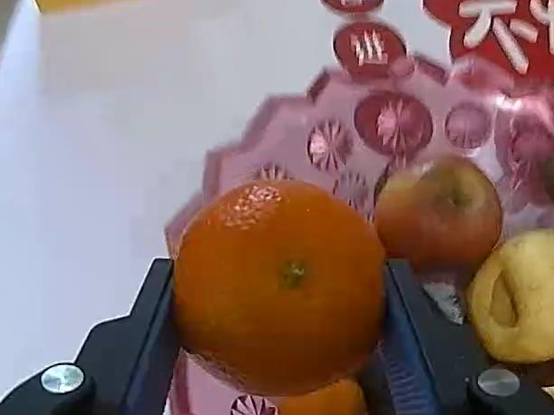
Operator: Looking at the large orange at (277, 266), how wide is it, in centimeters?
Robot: That'd be about 4.0 cm.
